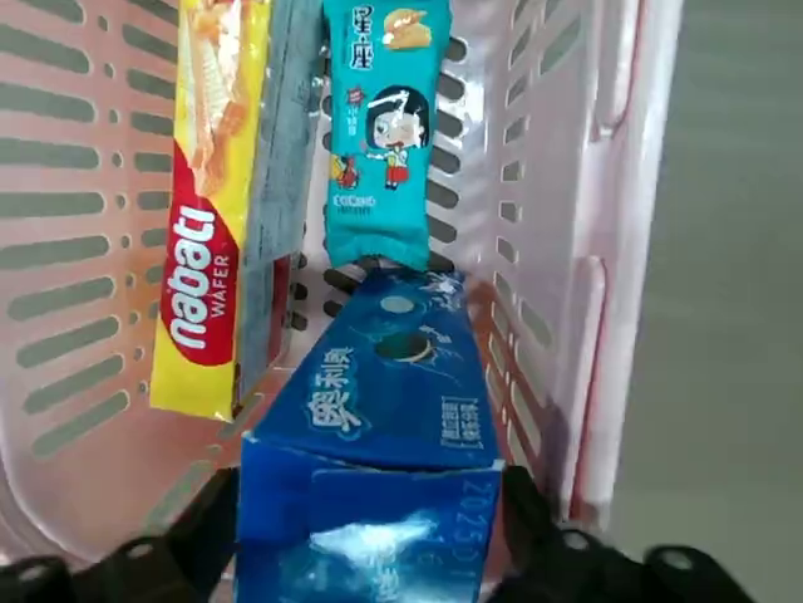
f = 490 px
Prompt: Which way would a fan aimed from the yellow pack seen at (202, 270) at the blue pack seen at (363, 540) push the air, left or right as seen by the camera?
Response: Right.

Prompt: Suppose the image were accidentally flipped horizontally. Would the blue pack seen at (363, 540) then show up to the left or right of the yellow pack seen at (202, 270)?
Response: Left.

Prompt: A horizontal line sweeps up the photo from the bottom edge. Which of the teal pack seen at (380, 187) or the blue pack seen at (363, 540) does it touch first?
Response: The blue pack.

Prompt: In a Cartesian frame with y pointing up over the image, would subtracting the y of the teal pack seen at (380, 187) from the y of the blue pack seen at (363, 540) give a positive or negative number?
Response: Negative.

